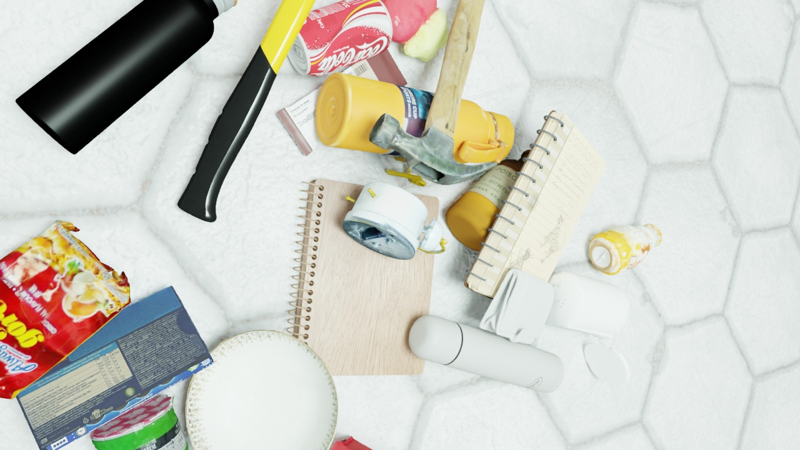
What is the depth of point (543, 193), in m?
0.684
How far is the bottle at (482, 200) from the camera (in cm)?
71.0
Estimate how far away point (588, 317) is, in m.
0.728
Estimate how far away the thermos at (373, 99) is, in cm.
64.2
